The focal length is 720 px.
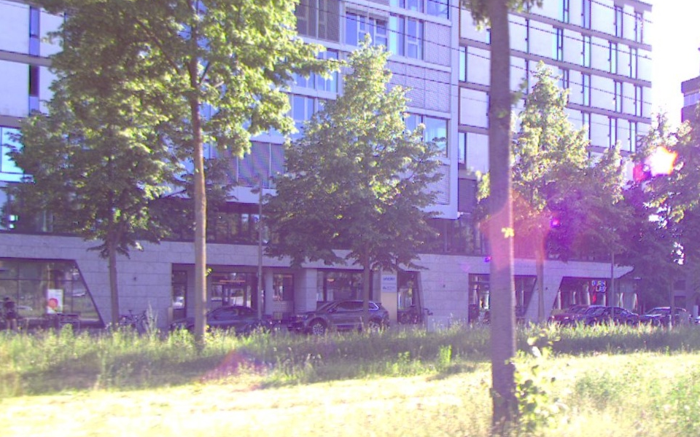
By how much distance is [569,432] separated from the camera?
621cm

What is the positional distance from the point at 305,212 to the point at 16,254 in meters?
17.4

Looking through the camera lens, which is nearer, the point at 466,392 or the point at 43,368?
the point at 466,392

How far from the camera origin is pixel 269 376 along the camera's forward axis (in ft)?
35.7

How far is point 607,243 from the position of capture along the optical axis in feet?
110

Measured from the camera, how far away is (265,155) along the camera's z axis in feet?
136

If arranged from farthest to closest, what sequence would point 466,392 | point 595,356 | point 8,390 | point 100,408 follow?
point 595,356 > point 8,390 > point 466,392 > point 100,408

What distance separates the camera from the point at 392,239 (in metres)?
31.5

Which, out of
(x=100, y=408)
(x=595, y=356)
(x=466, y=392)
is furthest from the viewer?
(x=595, y=356)

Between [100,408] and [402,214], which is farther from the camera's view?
[402,214]

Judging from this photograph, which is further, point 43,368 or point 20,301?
point 20,301

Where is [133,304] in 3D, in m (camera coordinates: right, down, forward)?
(-11.61, 4.51, 39.80)

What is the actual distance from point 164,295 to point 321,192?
563 inches

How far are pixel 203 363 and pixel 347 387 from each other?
14.8ft

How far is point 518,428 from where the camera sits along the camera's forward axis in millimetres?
5957

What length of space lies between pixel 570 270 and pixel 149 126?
3623 cm

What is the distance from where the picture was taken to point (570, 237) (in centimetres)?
3338

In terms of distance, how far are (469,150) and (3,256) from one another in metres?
29.3

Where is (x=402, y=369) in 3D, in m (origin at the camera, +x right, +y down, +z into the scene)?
(0.89, 2.44, 11.87)

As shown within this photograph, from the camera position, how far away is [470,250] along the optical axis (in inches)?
1965

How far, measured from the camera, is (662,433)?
595cm

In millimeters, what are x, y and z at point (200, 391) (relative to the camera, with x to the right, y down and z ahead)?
(-1964, 2217, 9569)

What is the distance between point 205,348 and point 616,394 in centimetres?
908
